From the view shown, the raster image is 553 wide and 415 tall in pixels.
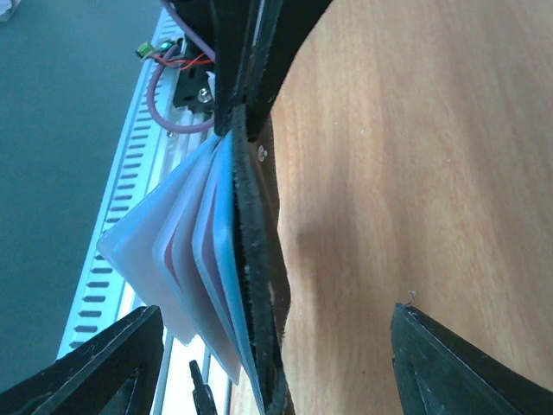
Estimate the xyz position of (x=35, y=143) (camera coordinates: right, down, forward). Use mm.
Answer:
(-249, -65, 352)

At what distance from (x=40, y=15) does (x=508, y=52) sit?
0.57 meters

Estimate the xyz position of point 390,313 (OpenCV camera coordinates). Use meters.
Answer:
(0.076, 0.070, 0.220)

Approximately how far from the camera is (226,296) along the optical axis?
0.242 ft

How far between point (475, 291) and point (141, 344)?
213mm

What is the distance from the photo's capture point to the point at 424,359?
0.07 metres

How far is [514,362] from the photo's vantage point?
196mm

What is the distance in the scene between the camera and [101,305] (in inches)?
9.99

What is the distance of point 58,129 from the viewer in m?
0.35

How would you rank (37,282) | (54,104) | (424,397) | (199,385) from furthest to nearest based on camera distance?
(54,104), (37,282), (199,385), (424,397)

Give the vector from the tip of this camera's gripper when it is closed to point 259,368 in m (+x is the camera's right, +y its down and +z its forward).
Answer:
(-0.004, 0.001, -0.023)

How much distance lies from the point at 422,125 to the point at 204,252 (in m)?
0.26

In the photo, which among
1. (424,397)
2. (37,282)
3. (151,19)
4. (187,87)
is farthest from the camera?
(151,19)

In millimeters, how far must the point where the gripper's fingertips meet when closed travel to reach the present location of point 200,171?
49

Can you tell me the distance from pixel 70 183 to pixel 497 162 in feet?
1.20

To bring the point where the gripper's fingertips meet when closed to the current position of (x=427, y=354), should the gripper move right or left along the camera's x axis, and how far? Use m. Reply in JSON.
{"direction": "right", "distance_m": 0.032}

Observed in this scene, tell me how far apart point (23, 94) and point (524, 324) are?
0.52 meters

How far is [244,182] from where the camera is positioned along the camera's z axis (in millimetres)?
76

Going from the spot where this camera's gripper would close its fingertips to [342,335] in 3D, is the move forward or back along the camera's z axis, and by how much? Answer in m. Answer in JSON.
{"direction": "forward", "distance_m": 0.124}

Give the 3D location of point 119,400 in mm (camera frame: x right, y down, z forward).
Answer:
(-35, 44, 76)

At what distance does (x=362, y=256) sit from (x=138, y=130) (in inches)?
9.50

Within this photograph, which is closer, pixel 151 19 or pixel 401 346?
pixel 401 346

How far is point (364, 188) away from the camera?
265mm

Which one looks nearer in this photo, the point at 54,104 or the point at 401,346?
the point at 401,346

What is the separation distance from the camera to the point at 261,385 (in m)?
0.07

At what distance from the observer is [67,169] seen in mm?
326

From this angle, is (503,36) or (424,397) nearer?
(424,397)
